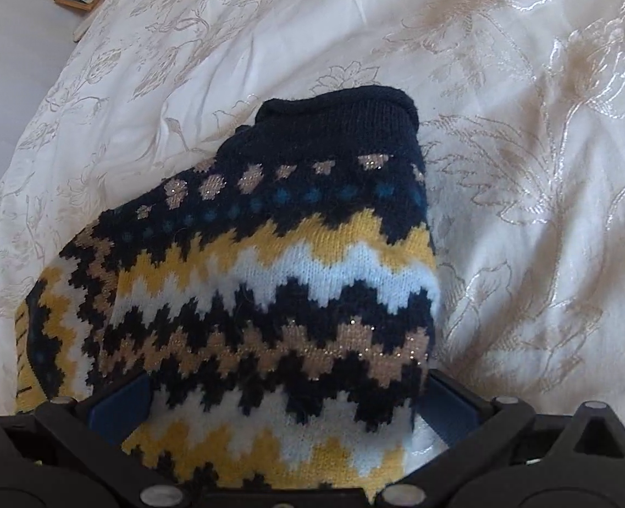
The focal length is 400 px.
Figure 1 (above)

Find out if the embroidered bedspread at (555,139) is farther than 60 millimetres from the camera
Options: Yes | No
Yes
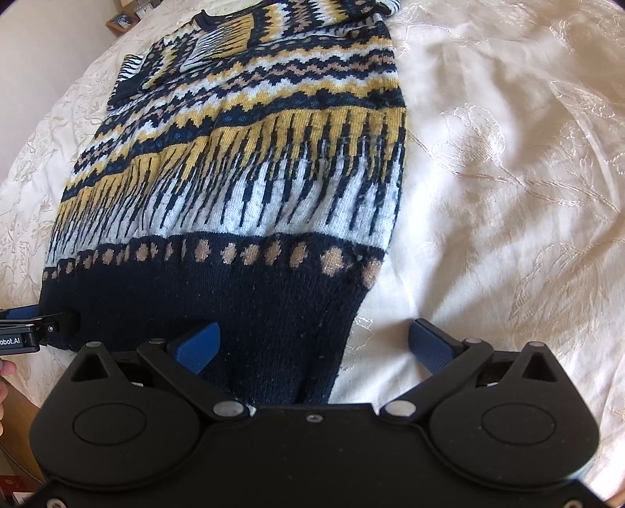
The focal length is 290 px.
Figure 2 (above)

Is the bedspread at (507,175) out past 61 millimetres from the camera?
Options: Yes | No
Yes
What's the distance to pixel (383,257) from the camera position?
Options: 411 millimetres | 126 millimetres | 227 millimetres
126 millimetres
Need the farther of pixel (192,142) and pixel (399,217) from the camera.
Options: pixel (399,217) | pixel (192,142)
pixel (192,142)
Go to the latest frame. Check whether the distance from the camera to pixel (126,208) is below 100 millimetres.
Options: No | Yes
No
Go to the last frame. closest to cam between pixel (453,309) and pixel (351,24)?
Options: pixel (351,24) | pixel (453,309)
pixel (453,309)
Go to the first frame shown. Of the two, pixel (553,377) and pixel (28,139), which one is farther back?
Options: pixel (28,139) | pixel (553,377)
pixel (28,139)
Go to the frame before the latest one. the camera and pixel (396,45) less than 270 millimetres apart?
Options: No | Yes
Yes
